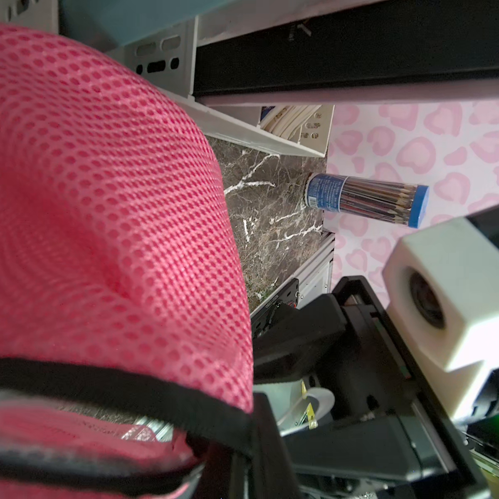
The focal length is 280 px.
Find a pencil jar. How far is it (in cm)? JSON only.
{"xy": [387, 201], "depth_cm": 47.2}
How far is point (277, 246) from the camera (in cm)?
51.9
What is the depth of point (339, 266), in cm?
79.8
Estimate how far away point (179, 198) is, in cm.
9.9
